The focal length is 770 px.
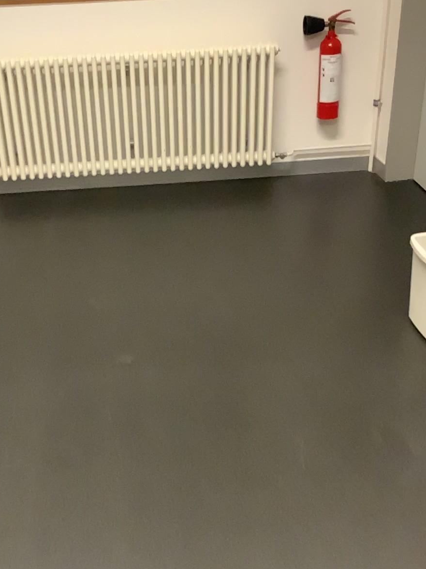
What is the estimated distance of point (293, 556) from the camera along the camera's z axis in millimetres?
1831

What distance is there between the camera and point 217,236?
355cm

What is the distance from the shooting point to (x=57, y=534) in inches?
74.1

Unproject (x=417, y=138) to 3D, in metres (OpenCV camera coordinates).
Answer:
(1.02, -0.73, 3.97)

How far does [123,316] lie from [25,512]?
3.45ft

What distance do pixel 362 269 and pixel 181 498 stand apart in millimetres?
1545

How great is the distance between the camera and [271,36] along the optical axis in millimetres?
4005

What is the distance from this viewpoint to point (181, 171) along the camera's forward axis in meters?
4.17

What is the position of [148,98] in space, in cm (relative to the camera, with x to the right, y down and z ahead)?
(-33, -94, 394)

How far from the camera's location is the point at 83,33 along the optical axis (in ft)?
12.7

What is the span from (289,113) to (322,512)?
8.78 feet

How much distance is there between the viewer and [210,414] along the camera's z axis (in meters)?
2.33

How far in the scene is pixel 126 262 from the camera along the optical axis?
3.31 m

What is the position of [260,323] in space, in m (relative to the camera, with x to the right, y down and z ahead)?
(0.17, 0.14, 2.82)

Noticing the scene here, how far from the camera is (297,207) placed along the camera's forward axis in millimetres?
3862
